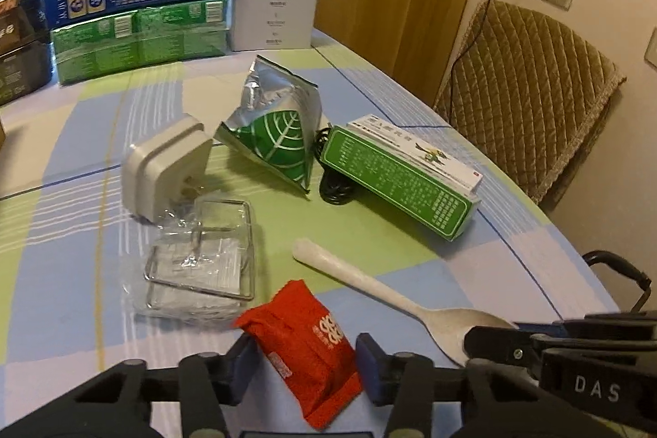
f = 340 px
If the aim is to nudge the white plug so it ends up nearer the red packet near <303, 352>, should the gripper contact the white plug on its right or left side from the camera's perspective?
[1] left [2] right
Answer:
[1]
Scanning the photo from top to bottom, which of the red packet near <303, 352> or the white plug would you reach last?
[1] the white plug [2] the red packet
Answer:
[2]
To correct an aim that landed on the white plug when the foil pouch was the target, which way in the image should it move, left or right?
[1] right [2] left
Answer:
[1]
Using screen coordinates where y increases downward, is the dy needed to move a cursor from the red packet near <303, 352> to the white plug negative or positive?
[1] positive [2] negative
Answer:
[2]
